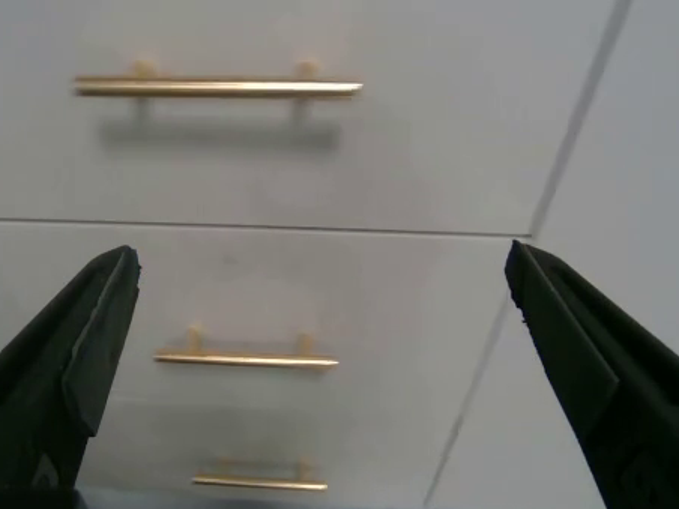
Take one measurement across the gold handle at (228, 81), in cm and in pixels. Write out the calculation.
True size ≈ 16.5 cm
Opposite edges: (74, 80), (361, 82)
Apparent size = √((361 - 74)² + (82 - 80)²) = 287 px
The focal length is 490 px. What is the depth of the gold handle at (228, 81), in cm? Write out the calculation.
Distance = focal length · true size / apparent size = 490 · 16.5 / 287 = 28.2 cm
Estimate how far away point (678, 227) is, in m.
0.37
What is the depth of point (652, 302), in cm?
42.9
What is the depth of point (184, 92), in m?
0.28
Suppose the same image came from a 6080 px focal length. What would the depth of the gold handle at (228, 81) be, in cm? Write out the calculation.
Distance = focal length · true size / apparent size = 6080 · 16.5 / 287 = 349.5 cm
